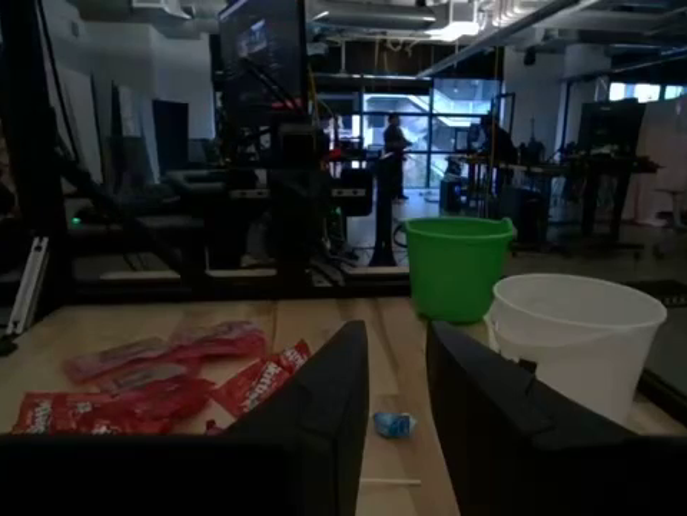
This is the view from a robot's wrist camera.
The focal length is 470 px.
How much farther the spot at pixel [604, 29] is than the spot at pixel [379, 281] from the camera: 4.03 meters.
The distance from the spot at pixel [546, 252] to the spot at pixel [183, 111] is 3.90 meters.
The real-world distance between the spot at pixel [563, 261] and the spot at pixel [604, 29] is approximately 2.73 meters.
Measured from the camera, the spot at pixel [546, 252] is 4.33 meters away.
